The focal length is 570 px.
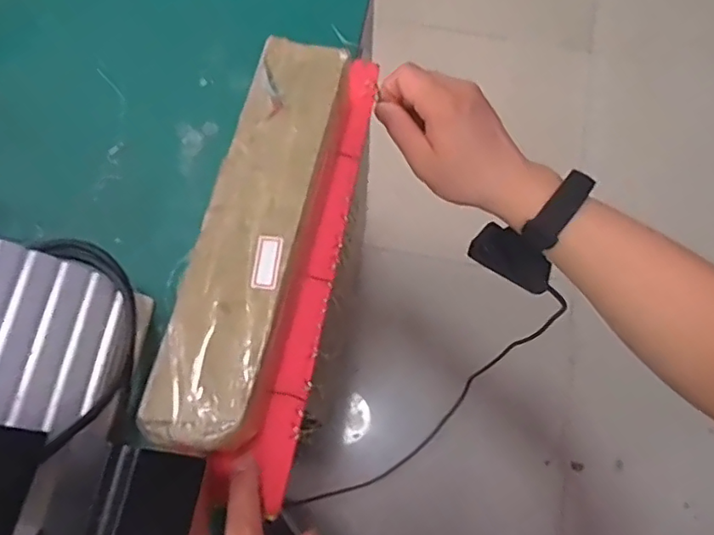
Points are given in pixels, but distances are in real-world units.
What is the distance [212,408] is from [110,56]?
1.116 feet

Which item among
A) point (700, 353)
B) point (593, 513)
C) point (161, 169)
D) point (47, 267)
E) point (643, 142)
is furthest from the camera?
point (643, 142)

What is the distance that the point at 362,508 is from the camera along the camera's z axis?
41.30 inches

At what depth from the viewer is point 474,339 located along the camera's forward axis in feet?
3.775

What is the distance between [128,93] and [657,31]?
1599 millimetres

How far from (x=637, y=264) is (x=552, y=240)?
2.41 inches

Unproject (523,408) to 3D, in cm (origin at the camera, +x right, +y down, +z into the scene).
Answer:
(32.4, 27.4, 111.5)

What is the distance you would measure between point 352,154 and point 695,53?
4.954 ft

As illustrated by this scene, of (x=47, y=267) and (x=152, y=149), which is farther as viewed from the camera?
(x=152, y=149)

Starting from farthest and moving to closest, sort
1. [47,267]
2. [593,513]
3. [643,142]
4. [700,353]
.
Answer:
[643,142] > [593,513] > [700,353] > [47,267]

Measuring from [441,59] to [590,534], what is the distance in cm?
136.5

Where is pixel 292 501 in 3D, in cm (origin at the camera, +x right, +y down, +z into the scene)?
(-11.4, 41.6, 101.7)

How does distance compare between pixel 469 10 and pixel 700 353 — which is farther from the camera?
pixel 469 10

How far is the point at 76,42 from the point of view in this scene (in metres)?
0.502

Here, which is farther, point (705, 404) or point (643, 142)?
point (643, 142)

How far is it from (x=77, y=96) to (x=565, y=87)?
1588 mm

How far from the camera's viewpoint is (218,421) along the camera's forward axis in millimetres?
323

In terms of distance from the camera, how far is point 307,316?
403 mm

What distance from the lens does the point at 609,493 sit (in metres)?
1.069

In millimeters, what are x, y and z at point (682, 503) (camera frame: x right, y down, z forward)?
(587, 425, 1030)

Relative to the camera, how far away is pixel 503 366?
112.2cm

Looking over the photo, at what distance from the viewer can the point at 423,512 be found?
3.479 feet

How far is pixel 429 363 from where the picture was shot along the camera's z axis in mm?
1157
